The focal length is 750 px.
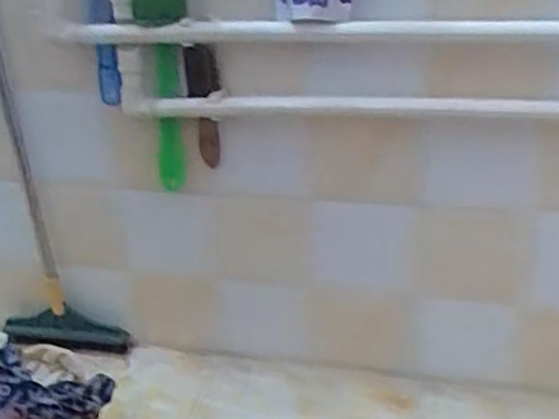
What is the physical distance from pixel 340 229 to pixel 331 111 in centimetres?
18.9

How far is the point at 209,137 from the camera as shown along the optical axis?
1013 mm

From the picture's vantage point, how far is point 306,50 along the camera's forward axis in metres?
0.921

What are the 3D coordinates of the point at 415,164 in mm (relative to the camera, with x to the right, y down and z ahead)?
(173, -58, 972)

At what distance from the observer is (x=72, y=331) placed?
122.4 cm

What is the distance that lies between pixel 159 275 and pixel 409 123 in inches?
18.44

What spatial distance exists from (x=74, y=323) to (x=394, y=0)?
71.6cm

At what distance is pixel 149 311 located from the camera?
1203 millimetres

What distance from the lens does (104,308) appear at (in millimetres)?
1209

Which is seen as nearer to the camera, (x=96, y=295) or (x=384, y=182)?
(x=384, y=182)

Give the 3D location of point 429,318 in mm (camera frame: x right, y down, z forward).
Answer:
(223, 163, 1136)

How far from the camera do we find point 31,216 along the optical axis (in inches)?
45.71

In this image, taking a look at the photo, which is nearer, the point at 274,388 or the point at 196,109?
the point at 196,109

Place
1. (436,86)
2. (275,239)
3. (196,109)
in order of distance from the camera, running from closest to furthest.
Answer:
(436,86), (196,109), (275,239)

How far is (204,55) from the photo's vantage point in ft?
3.159

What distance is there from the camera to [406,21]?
0.899 meters

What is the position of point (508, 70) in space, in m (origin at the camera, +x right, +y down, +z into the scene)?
(0.262, -0.159, 0.877)

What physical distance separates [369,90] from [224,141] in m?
0.209

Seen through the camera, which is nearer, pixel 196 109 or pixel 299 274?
pixel 196 109

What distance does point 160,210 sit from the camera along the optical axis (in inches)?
43.43

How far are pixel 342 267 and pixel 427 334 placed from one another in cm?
17.3

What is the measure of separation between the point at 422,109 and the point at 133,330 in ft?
1.961

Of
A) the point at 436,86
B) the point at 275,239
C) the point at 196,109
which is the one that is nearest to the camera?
the point at 436,86
